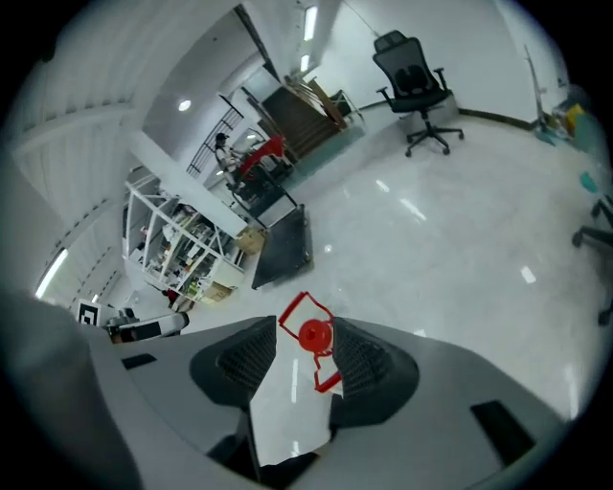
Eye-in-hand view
Need to know the nearer one: the point at (364, 271) or the point at (322, 158).
the point at (364, 271)
Need to know the nearer one: the point at (308, 133) or the point at (184, 151).
the point at (308, 133)
Need to know the nearer one: the point at (283, 158) or the point at (180, 324).
the point at (180, 324)
Depth estimate for the point at (409, 195), please. In m, please. Round it.
roughly 0.9 m
I'm wondering how far the point at (283, 158) is from the point at (364, 271). In m, please. Round it.
roughly 3.2 m
Estimate the true distance between the point at (322, 158) and the point at (308, 133). In m, please. Round it.
roughly 1.9 m
